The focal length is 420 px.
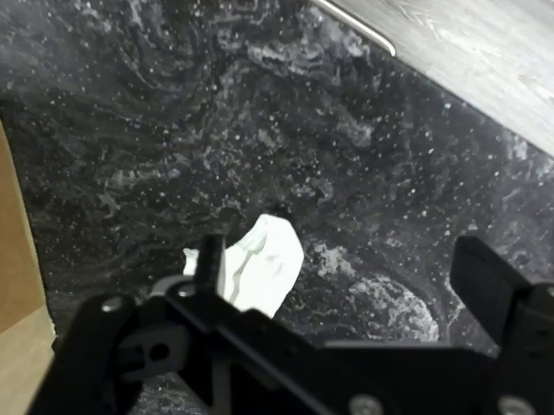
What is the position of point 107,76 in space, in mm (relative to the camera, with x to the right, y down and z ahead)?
(-87, -67, 215)

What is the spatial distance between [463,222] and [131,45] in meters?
0.186

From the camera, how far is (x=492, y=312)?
13.6 cm

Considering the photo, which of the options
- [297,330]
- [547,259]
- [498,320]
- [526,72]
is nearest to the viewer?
[498,320]

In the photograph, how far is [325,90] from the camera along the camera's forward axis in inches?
7.96

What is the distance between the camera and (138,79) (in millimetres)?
213

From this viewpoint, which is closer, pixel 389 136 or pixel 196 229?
pixel 389 136

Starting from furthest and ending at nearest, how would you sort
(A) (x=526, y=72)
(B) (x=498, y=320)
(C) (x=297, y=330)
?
(C) (x=297, y=330)
(A) (x=526, y=72)
(B) (x=498, y=320)

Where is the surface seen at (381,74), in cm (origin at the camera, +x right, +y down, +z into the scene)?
(4.8, -6.1, 19.7)

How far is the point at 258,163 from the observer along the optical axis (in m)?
0.216

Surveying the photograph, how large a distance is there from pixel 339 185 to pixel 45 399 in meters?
0.163

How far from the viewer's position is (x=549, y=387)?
0.247 feet

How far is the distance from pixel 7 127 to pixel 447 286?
0.252 m

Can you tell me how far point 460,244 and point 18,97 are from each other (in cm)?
22.9

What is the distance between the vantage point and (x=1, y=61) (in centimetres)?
22.0

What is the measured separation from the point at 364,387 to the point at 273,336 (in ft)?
0.075

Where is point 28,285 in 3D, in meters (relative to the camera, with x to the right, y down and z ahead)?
(-0.146, 0.046, 0.243)

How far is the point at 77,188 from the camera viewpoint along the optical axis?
234mm

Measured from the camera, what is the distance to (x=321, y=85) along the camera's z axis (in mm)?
202

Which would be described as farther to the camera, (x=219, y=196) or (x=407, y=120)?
(x=219, y=196)

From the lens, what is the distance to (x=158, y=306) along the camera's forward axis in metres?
0.114

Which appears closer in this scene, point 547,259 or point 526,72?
point 526,72
